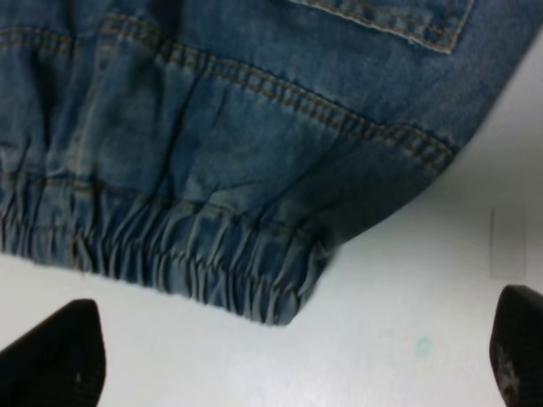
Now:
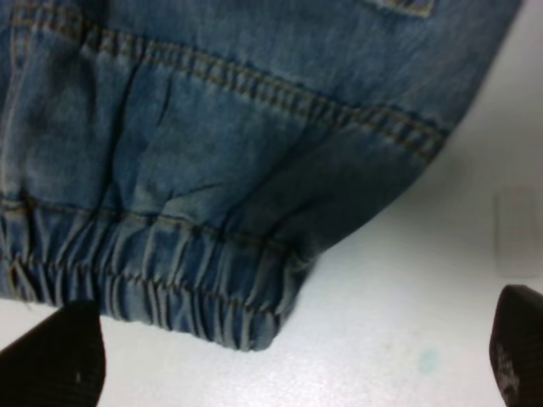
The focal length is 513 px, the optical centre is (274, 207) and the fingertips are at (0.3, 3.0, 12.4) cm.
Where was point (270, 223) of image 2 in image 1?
[300, 216]
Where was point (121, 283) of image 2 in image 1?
[167, 261]
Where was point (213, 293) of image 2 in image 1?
[245, 274]
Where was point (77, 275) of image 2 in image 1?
[130, 251]
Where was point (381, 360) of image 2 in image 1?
[383, 344]
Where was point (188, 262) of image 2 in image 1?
[226, 246]
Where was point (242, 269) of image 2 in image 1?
[273, 254]
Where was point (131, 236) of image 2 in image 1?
[179, 220]
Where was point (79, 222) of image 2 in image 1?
[137, 205]
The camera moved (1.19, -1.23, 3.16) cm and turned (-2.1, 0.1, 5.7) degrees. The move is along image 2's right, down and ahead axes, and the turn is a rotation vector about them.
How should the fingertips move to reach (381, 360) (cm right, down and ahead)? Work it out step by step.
In image 1: (383, 344)
Lens distortion: small
Without the rotation = (383, 344) rotated by (2.1, -0.1, -5.7) degrees = (393, 313)
Parallax in y = 313 - 360 = -47 px
Pixels from centre = 313 - 207 = 106 px
Depth = (focal length × move down - pixels from centre × move ahead) / parallax = (513 × (-1.23) - 106 × 3.16) / (-47) = (-630.99 - 334.96) / (-47) = -965.95 / (-47) = 20.6 cm
Right of the camera = (x - centre x) × depth / focal length = (381 - 274) × 20.6 / 513 = 4.3 cm
Down from the camera = (y - centre y) × depth / focal length = (360 - 207) × 20.6 / 513 = 6.1 cm
From the fingertips = (right, down, depth) - fingertips = (4.3, 6.1, 20.6) - (0.3, 3.0, 12.4) = (4.0, 3.1, 8.2) cm
Would the fingertips close on that exact spot? no
